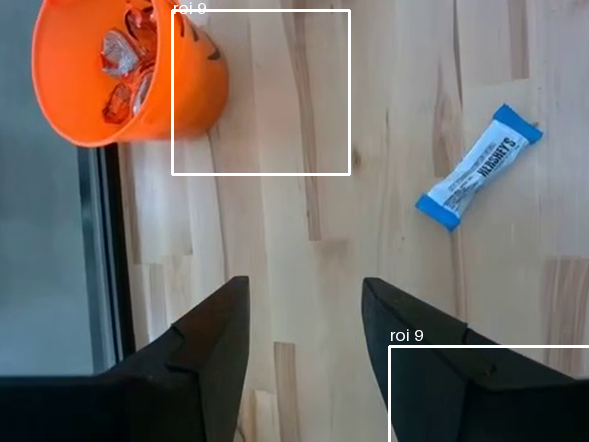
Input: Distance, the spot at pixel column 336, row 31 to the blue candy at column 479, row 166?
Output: Approx. 163 millimeters.
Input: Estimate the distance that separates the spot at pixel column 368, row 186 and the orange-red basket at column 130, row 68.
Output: Approx. 230 millimeters.
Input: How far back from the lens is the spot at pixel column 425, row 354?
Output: Approx. 72 millimeters.
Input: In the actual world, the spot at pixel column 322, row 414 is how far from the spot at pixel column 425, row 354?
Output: Approx. 334 millimeters.
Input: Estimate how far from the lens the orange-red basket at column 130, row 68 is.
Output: Approx. 338 millimeters.
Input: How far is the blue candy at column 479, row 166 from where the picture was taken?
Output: Approx. 294 millimeters.
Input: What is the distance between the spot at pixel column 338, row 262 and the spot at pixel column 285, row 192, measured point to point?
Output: Approx. 80 millimeters.
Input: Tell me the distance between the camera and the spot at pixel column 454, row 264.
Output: Approx. 316 millimeters.
